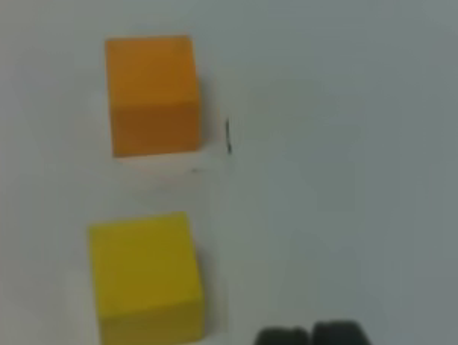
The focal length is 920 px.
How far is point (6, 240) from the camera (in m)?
0.411
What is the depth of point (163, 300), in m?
0.358
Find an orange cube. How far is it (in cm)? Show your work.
Position in the image: (150, 93)
Opposite edges: (150, 37), (158, 154)
Apparent span = √((158 - 150)² + (154 - 37)²) = 117 px
Real span ≈ 5.6 cm
Depth = focal length · real span / apparent span = 920 · 5.6 / 117 = 44.0 cm
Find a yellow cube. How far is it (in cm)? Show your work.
Position in the image: (144, 283)
Opposite edges: (94, 292), (201, 277)
Apparent span = √((201 - 94)² + (292 - 277)²) = 108 px
Real span ≈ 4.1 cm
Depth = focal length · real span / apparent span = 920 · 4.1 / 108 = 34.9 cm
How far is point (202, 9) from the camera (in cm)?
51.5
